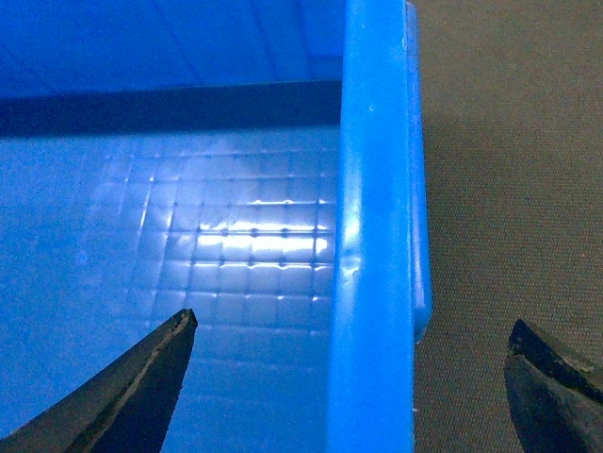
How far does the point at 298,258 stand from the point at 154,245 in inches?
4.10

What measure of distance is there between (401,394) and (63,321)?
0.26 metres

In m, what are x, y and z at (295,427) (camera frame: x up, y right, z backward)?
(-0.108, -0.007, -0.210)

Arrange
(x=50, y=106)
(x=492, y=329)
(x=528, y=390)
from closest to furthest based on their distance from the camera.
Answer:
1. (x=528, y=390)
2. (x=492, y=329)
3. (x=50, y=106)

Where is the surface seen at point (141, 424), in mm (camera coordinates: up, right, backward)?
(-39, -34, -76)

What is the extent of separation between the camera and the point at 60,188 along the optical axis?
295mm

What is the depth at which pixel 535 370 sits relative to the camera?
0.283ft

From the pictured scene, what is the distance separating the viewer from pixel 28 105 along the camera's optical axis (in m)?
0.33

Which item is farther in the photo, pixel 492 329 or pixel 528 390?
pixel 492 329

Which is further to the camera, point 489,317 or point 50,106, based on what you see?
point 50,106

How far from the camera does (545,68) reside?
0.27m

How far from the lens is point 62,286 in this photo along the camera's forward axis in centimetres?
26.5

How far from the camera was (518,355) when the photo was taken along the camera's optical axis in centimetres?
9.2

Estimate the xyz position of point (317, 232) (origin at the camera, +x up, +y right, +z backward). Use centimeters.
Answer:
(0.1, 0.6, -24.8)

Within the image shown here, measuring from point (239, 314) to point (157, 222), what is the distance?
9.4cm

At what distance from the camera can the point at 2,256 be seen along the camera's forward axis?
11.11 inches

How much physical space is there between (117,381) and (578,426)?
0.09m

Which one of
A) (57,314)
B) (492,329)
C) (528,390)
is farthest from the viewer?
(57,314)

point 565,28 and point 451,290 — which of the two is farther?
point 565,28

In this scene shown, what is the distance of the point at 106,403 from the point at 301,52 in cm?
25.6

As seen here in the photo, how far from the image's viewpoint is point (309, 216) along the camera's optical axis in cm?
25.3

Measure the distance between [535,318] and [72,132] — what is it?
368 millimetres

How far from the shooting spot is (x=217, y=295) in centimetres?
24.4
